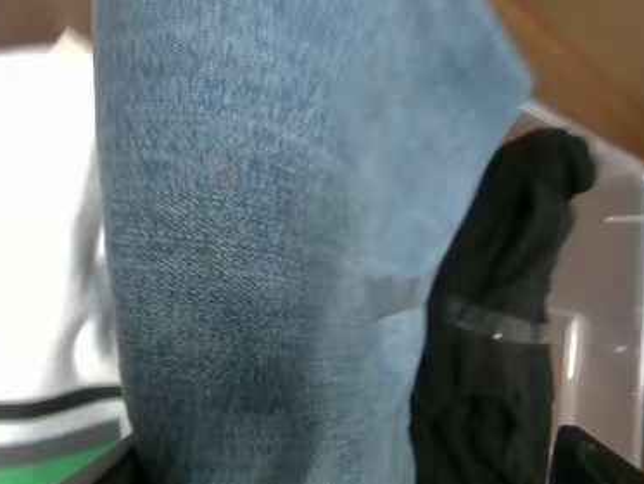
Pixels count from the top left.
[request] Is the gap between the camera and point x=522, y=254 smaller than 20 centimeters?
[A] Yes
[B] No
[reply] [B]
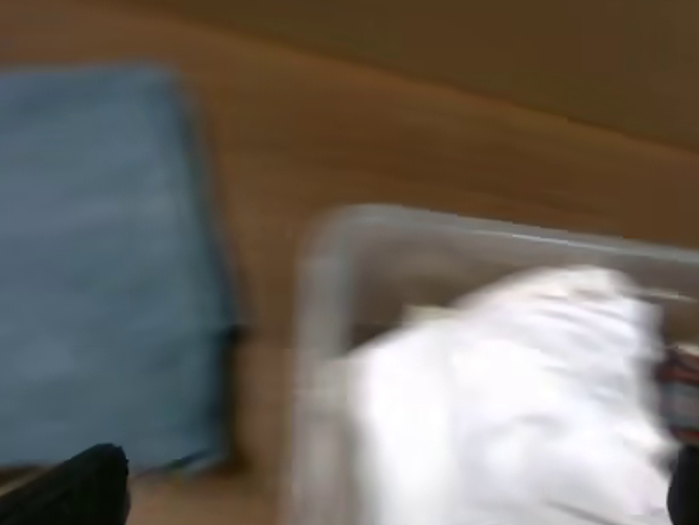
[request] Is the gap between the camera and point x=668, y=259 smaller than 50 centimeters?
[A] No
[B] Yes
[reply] [B]
